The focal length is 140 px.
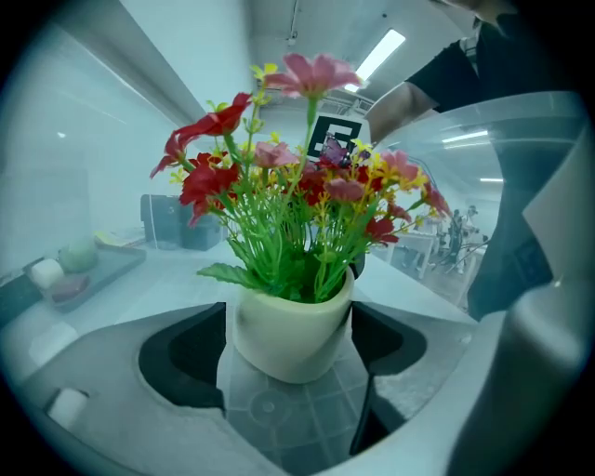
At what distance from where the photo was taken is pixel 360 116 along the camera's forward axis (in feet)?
7.026

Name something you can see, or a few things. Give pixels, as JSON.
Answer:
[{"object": "small white pot", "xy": [293, 330]}]

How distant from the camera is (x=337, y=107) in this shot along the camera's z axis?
241.8cm

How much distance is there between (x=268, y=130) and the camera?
8.488 feet

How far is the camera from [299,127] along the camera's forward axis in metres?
2.640
